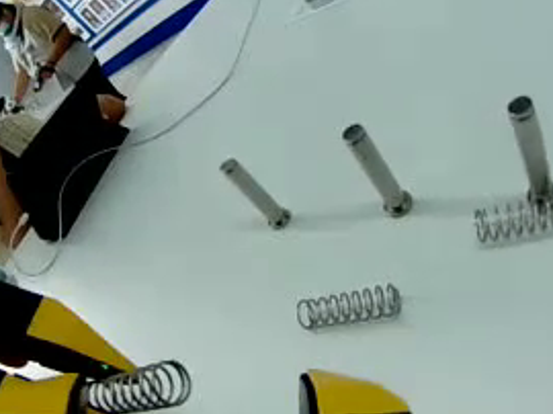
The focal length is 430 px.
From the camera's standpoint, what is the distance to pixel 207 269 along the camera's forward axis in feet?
0.989

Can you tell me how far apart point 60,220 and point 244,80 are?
0.317 metres

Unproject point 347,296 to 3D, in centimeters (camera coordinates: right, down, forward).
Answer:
(3.5, 4.3, 20.5)

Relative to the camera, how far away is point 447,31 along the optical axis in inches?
11.98

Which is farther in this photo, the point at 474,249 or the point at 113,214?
the point at 113,214

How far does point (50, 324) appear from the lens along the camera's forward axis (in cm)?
14.3

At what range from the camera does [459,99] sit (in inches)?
9.97

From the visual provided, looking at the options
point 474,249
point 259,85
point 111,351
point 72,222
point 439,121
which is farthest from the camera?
point 72,222

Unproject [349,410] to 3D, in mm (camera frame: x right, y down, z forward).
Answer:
(18, 46, 90)

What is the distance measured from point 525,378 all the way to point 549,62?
0.186 meters

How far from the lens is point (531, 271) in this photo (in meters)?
0.161

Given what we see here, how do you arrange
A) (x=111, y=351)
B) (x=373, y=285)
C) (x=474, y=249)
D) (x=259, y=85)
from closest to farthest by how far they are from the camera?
1. (x=111, y=351)
2. (x=474, y=249)
3. (x=373, y=285)
4. (x=259, y=85)

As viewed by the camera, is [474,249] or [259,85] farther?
[259,85]

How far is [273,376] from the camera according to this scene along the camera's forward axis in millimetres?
208

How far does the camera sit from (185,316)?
0.921ft

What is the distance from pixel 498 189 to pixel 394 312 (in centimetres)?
8.0

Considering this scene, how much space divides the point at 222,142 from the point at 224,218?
11.9 cm

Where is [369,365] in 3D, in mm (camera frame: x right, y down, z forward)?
(44, 71, 182)

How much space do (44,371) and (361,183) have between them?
1.050 ft

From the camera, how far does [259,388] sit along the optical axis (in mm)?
208

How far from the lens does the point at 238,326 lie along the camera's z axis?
0.246 m

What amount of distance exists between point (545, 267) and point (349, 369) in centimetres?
9.8

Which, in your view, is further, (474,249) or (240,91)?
(240,91)
